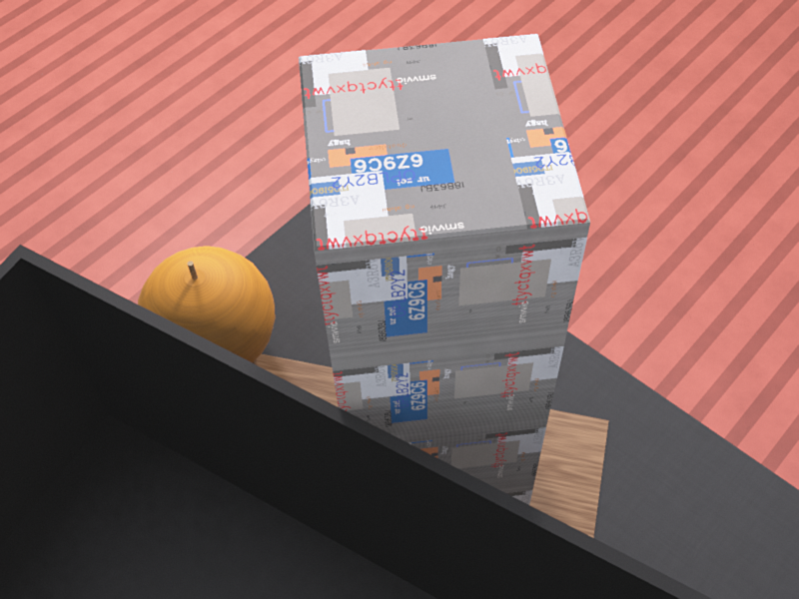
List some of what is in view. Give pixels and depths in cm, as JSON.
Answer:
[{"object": "box", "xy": [445, 245], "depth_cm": 25.3}]

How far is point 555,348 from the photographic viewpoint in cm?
30.2

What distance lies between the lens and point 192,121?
160.5 centimetres

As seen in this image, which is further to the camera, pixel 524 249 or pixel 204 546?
pixel 204 546

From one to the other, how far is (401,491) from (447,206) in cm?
11.4

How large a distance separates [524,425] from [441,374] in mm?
50

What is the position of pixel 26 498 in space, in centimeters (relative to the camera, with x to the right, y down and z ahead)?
(-15.4, 8.2, 41.6)

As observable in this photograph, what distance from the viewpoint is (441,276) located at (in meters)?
0.26

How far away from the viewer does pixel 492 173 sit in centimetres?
26.1

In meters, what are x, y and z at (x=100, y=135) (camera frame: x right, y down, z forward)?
(-0.473, -0.260, 1.593)

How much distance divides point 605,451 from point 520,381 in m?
0.14

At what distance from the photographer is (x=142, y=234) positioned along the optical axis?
4.853 ft

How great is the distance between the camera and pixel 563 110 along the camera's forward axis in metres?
1.60

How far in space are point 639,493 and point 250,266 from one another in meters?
0.19

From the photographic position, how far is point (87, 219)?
1497 mm

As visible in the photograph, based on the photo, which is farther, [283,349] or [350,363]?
[283,349]

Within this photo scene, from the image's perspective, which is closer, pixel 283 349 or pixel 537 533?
pixel 537 533

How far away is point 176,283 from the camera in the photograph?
1.388ft
